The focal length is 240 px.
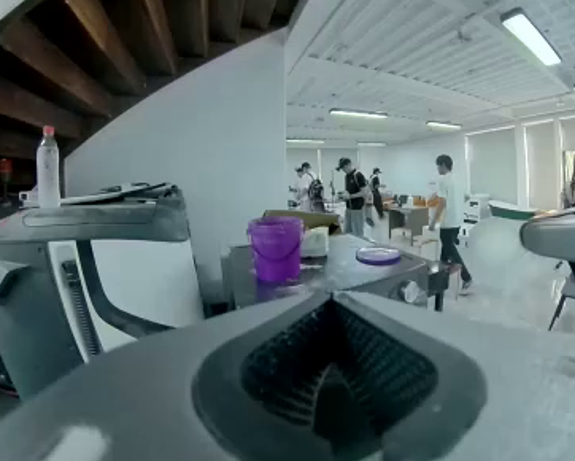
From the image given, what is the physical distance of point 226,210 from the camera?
6.307 ft

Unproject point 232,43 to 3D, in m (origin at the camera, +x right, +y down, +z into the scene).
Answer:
(-0.477, -1.397, 1.492)

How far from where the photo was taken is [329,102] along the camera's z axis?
3724 millimetres

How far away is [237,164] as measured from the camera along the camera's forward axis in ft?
6.094

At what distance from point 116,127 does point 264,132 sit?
1.127 meters

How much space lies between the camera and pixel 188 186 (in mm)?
1771

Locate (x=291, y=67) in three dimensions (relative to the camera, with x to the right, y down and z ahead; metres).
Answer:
(-0.004, -1.701, 2.158)

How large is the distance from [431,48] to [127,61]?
9.084 ft

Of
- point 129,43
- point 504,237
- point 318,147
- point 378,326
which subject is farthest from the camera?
point 318,147

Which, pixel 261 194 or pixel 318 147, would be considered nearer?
pixel 261 194

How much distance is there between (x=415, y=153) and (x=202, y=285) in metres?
5.049

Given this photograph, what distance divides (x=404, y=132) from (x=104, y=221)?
538.1 cm

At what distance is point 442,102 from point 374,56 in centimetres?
210.5

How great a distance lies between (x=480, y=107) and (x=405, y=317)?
16.833ft

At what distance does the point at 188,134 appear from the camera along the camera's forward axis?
1661mm

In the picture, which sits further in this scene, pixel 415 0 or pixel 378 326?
pixel 415 0

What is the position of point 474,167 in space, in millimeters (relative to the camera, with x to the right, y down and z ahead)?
(4234, -1256, 4341)

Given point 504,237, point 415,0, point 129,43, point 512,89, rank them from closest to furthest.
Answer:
point 504,237 → point 129,43 → point 415,0 → point 512,89

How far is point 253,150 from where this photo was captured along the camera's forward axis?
1.873 m

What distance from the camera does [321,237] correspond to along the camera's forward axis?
868 mm

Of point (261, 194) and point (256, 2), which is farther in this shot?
point (261, 194)

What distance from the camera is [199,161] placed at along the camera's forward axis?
1.749 m

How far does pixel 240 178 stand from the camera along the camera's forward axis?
1896mm
